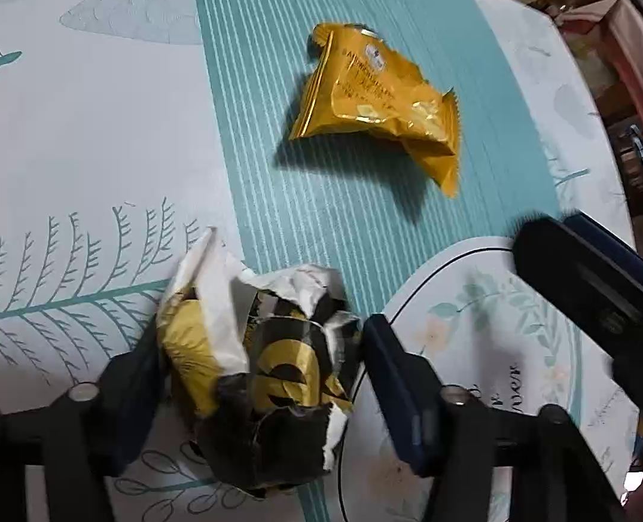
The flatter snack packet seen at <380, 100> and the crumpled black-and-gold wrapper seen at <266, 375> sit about 10.3 cm from each other.
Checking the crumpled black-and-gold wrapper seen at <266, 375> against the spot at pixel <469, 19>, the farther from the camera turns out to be the spot at pixel <469, 19>.
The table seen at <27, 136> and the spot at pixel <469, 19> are 28.0 cm apart.
